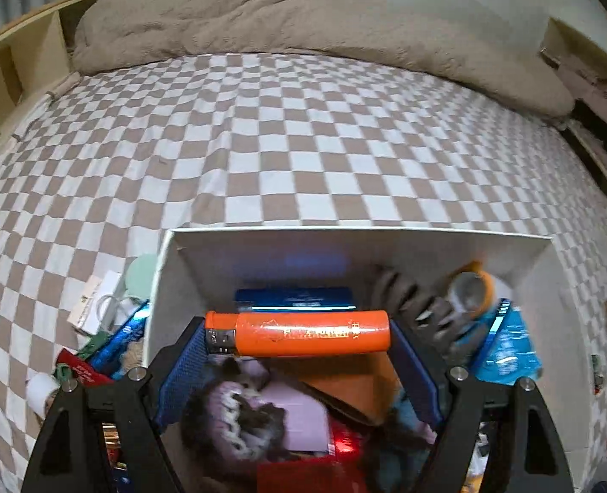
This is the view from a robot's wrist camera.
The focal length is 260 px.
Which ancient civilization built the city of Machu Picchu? The Inca
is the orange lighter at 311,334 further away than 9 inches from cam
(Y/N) N.
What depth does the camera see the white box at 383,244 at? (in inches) 6 inches.
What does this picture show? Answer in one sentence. A gripper holds an orange lighter above an open white box of assorted small items, on a bed with a checkered cover.
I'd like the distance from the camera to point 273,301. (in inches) 7 inches.
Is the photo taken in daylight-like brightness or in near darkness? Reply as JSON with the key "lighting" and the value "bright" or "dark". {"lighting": "bright"}
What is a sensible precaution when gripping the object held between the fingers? Avoid crushing it or heating it
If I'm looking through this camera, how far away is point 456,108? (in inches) 21 inches.
